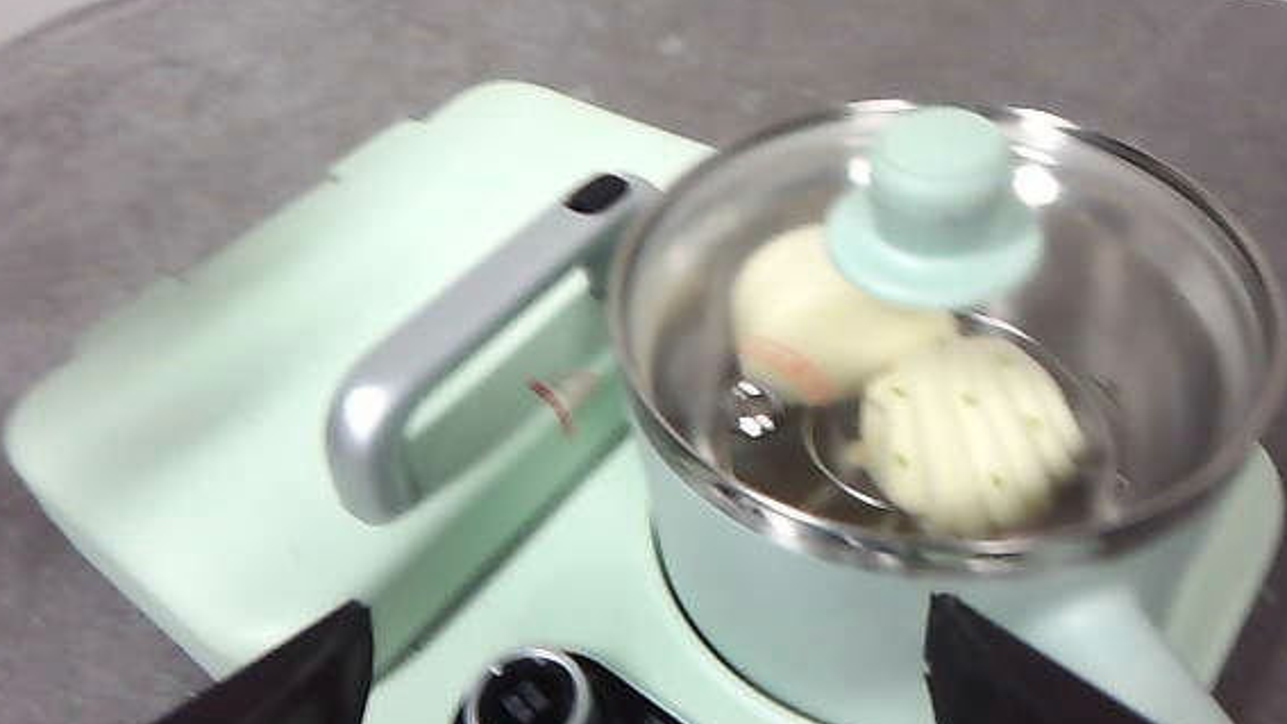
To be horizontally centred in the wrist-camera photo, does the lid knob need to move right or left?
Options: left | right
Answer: left
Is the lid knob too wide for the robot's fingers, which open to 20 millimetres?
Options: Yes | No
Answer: Yes
